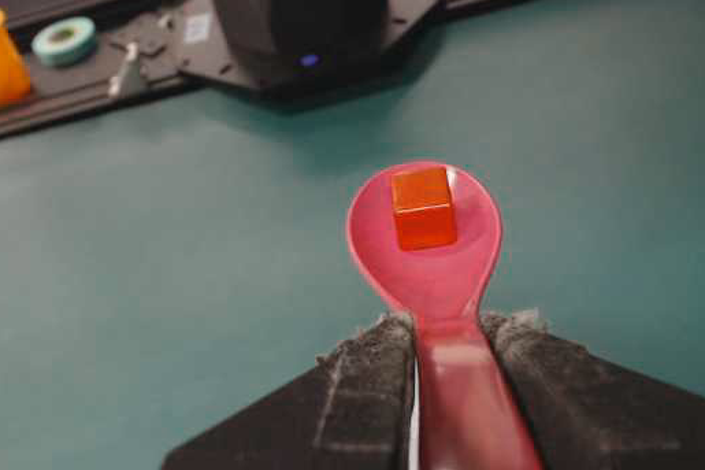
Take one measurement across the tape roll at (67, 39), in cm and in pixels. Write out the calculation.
Real size ≈ 5.2 cm
Edges: (33, 52), (96, 34)
Size in the image = √((96 - 33)² + (52 - 34)²) = 66 px
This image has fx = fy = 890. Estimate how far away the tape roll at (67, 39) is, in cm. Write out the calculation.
Distance = focal length × real size / size in the image = 890 × 5.2 / 66 = 70.1 cm
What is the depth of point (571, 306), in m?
0.432
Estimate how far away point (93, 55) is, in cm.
70.8
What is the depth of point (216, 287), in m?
0.491
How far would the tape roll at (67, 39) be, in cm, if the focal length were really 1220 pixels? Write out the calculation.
Distance = focal length × real size / size in the image = 1220 × 5.2 / 66 = 96.1 cm
